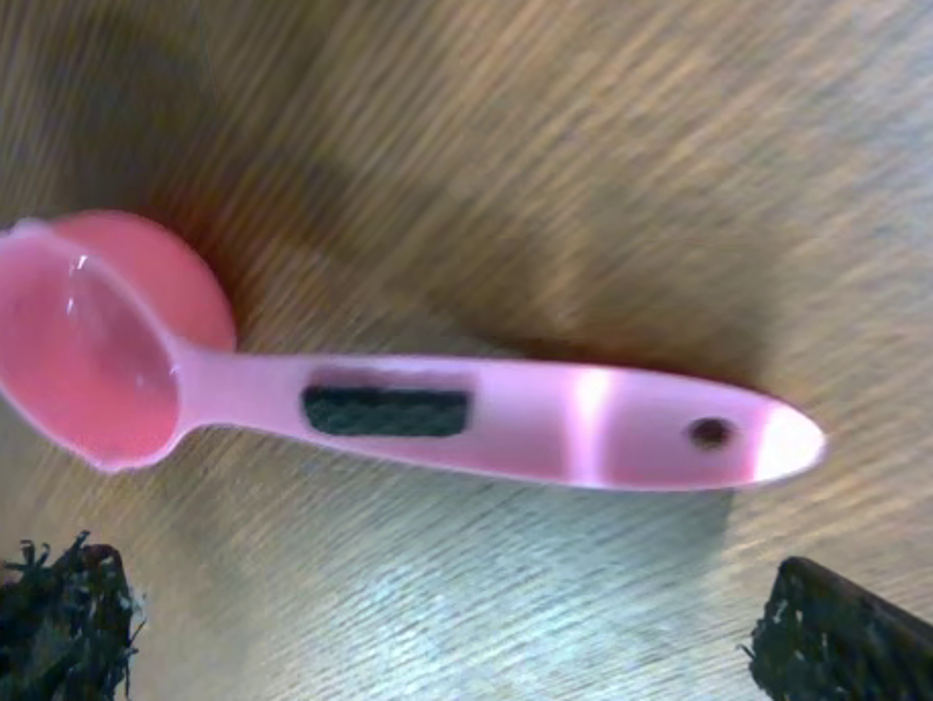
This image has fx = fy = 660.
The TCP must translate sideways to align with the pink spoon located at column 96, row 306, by 3 inches left.
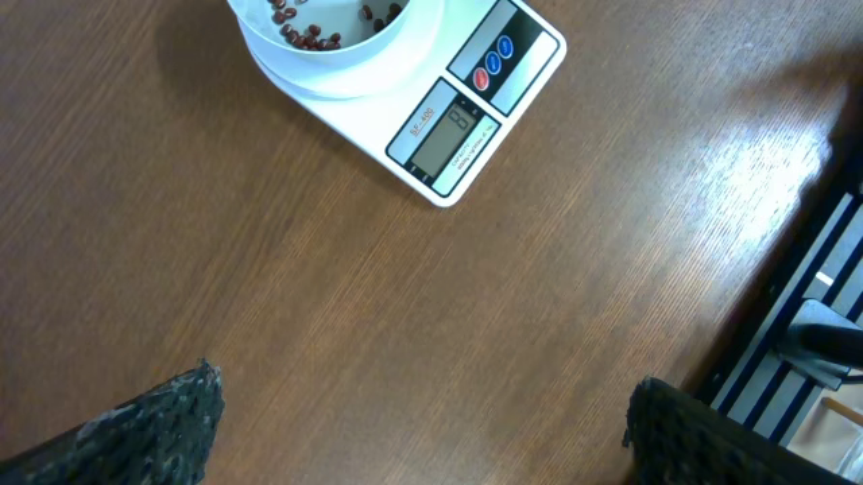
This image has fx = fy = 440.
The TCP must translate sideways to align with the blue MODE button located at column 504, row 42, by 2 inches right.
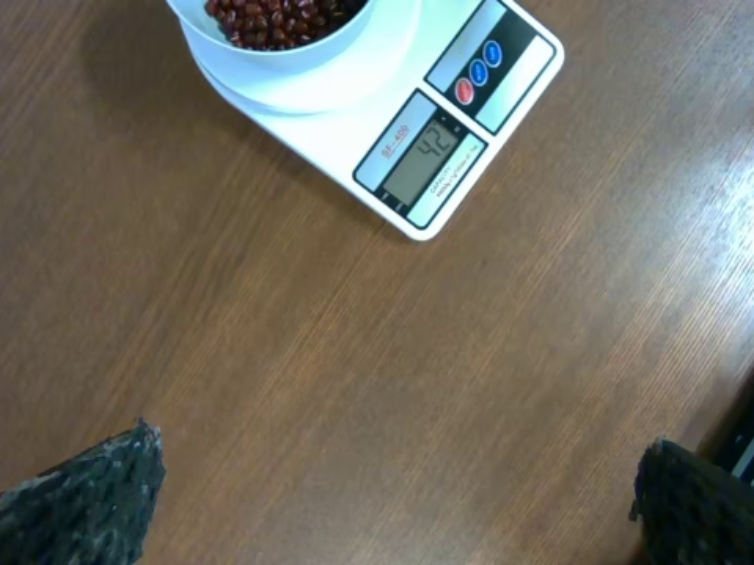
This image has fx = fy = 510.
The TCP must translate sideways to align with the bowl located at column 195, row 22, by 4 inches left.
